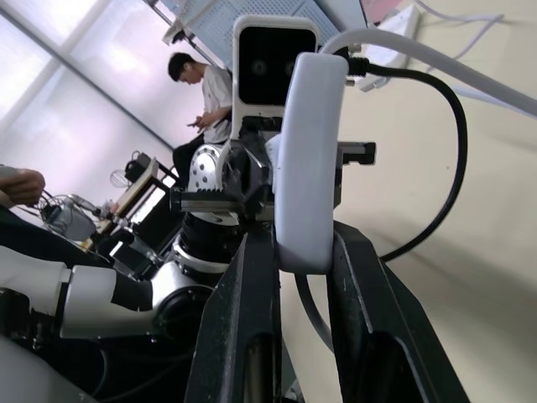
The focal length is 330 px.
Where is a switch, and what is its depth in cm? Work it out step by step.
Location: (308, 159)
Edges: (298, 273), (314, 53)
Apparent span = sqrt((314 - 298)^2 + (273 - 53)^2) = 221 px
Physical span: about 5.6 cm
Distance = focal length * physical span / apparent span = 330 * 5.6 / 221 = 8.4 cm
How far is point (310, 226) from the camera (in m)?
0.079
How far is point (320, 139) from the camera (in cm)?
8.0
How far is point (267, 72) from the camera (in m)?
0.183
